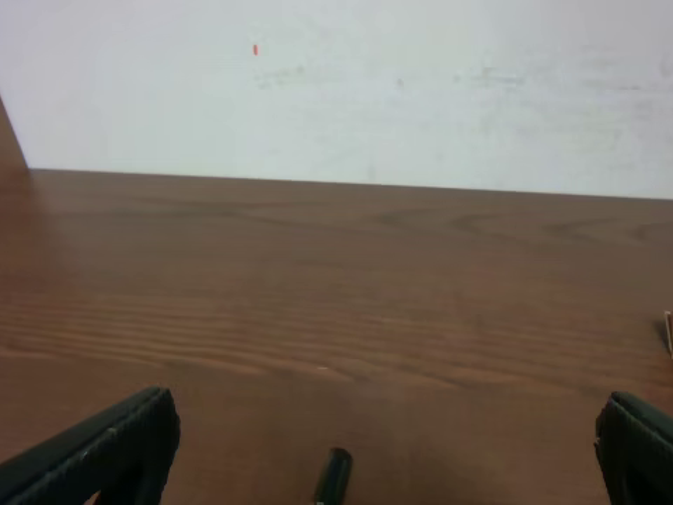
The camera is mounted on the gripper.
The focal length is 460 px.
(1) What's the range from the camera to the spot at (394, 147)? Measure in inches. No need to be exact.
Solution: Maybe 22 in.
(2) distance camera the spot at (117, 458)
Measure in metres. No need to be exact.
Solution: 0.08 m.
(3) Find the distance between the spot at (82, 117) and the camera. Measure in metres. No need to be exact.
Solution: Around 0.63 m.
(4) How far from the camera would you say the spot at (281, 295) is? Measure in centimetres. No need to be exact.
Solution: I'd estimate 41 cm.
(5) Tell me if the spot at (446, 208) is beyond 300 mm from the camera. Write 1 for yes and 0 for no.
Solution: 1
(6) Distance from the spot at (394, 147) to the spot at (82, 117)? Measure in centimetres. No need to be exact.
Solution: About 41 cm, straight-line.
